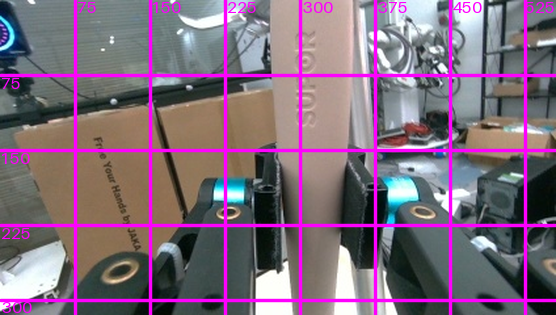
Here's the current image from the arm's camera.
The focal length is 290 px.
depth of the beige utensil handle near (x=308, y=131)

Around 0.08 m.

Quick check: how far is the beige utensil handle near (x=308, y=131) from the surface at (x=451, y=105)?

Around 3.39 m.

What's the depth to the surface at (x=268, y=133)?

Around 1.95 m.

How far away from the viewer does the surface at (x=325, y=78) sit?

Around 0.08 m.

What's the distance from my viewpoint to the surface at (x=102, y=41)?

Around 2.21 m.

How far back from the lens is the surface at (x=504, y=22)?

Around 2.41 m.

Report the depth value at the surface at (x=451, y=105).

Around 2.92 m.

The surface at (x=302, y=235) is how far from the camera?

Around 0.10 m.

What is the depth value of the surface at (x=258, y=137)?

Around 1.93 m.

